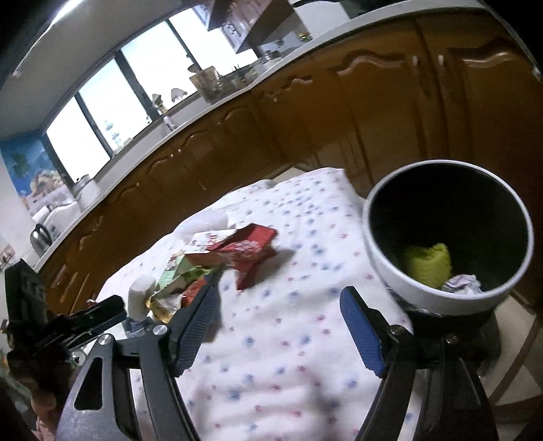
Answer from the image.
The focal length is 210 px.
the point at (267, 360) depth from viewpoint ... 0.169 m.
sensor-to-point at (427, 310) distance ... 0.127 m.
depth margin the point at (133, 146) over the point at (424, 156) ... 1.152 m.
